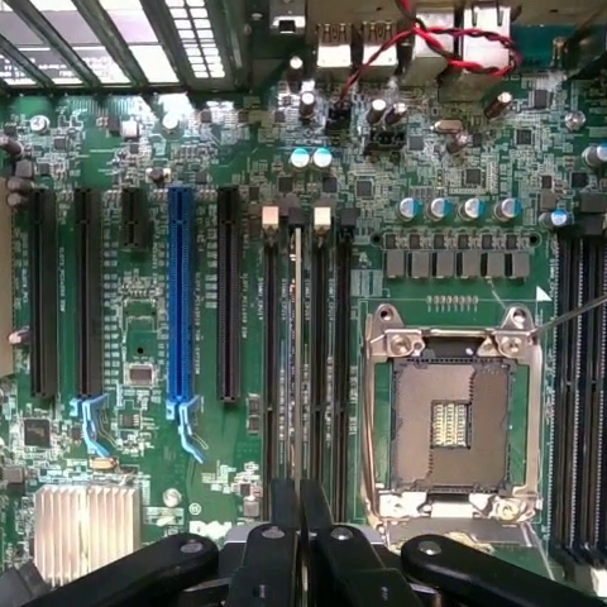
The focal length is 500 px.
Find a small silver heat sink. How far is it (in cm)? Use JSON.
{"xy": [86, 531], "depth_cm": 21.6}
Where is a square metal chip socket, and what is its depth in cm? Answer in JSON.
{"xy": [452, 424], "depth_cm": 21.4}
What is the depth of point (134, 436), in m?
0.222
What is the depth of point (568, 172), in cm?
20.9
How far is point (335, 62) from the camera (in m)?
0.196
